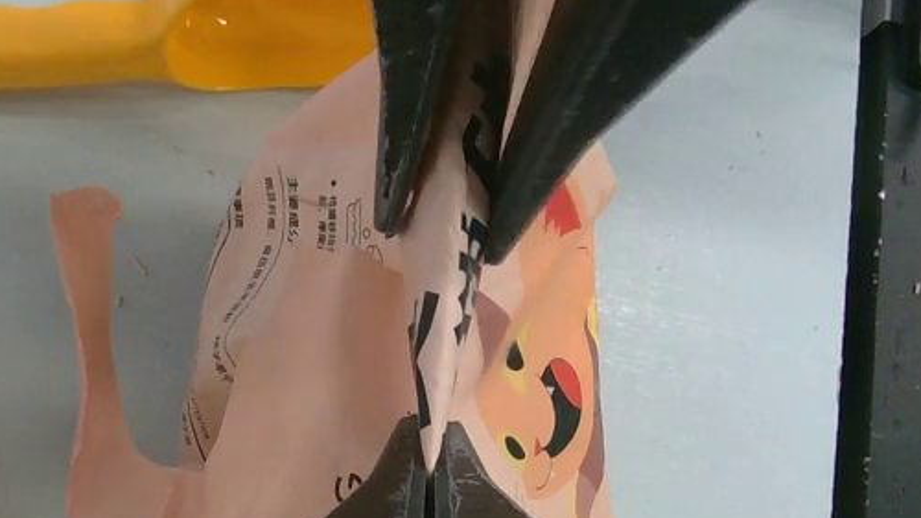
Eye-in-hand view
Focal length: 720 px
Compared with the fingertips, the yellow scoop at [258, 10] sits off to the side by 6 centimeters to the left.
